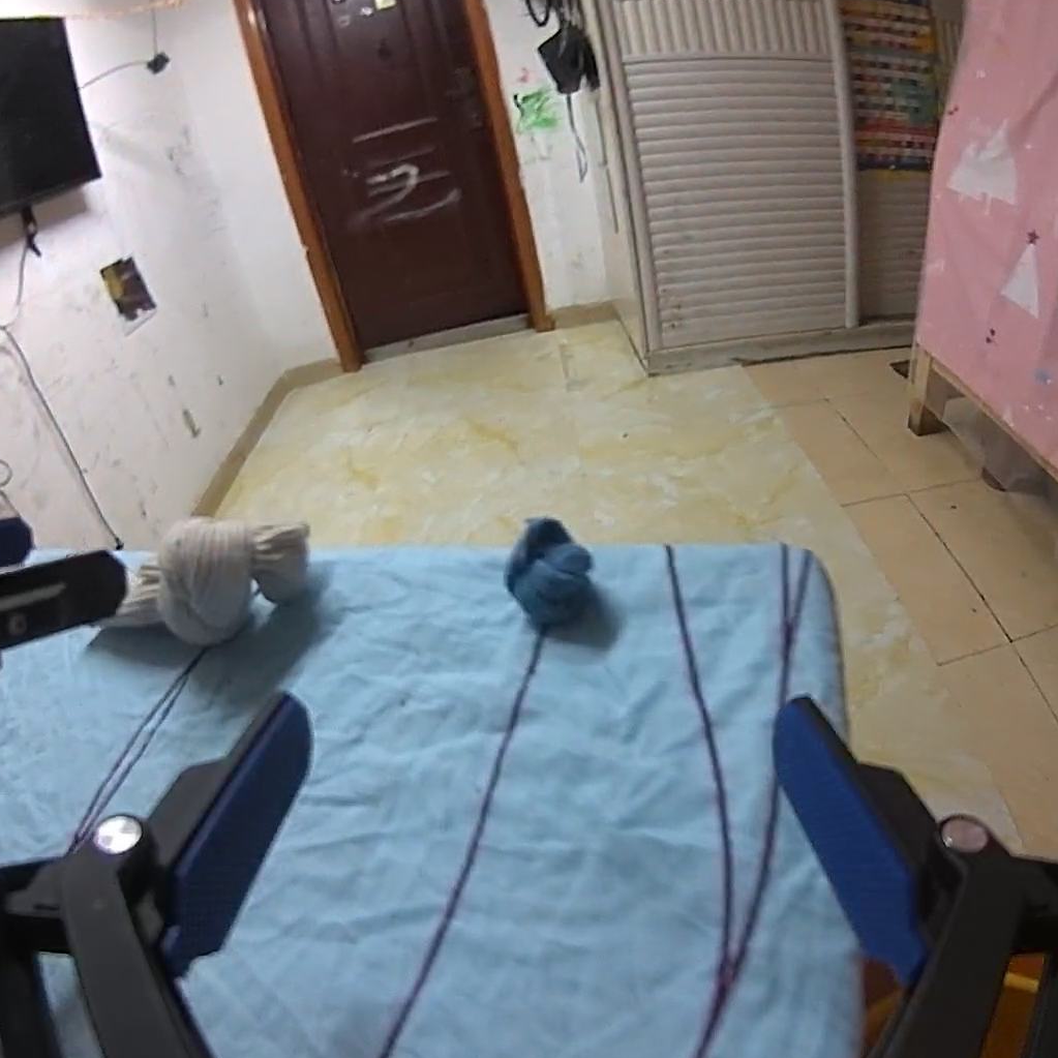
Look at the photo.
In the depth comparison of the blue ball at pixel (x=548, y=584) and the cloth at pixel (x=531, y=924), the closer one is the cloth.
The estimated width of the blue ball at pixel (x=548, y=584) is 34 mm.
